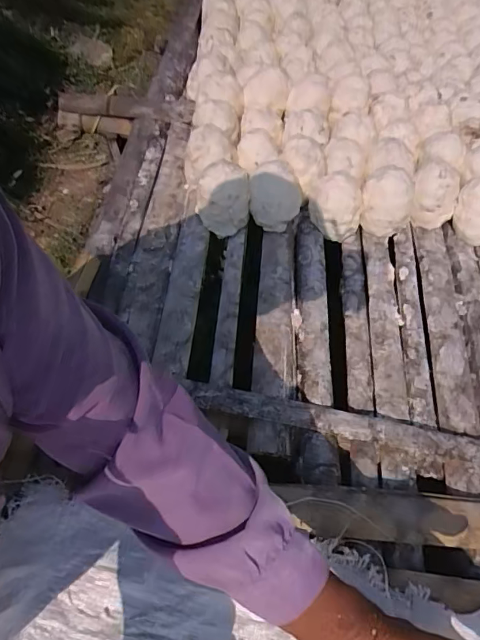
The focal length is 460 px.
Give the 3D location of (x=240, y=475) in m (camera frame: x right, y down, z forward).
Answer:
(0.001, 0.120, 0.360)

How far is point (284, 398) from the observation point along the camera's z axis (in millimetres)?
597

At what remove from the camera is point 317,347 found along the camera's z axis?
2.096 ft

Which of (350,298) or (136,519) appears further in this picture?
(350,298)

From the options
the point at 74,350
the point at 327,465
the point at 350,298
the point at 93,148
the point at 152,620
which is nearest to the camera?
the point at 74,350

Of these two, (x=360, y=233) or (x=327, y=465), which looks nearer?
(x=327, y=465)

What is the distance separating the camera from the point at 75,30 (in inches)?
79.39

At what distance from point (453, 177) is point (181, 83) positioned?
551mm

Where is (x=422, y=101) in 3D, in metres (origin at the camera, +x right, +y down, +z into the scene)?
(0.349, -0.418, 0.861)

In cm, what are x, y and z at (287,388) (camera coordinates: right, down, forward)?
(6.3, 9.1, 61.1)

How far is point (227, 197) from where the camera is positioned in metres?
0.686

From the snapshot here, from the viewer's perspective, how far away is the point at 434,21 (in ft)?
3.779

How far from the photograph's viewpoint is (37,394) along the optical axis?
26.3 centimetres

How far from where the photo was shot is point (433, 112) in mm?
830

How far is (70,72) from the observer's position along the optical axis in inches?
75.90

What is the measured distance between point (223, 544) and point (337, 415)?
28.3cm

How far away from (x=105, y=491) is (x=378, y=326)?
463 millimetres

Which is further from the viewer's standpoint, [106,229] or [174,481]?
[106,229]

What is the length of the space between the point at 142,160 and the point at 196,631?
687 millimetres

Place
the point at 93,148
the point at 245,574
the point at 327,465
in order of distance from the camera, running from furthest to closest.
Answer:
1. the point at 93,148
2. the point at 327,465
3. the point at 245,574

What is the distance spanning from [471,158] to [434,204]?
127 millimetres

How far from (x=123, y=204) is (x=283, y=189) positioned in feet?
0.853

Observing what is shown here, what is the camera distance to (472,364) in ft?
2.142
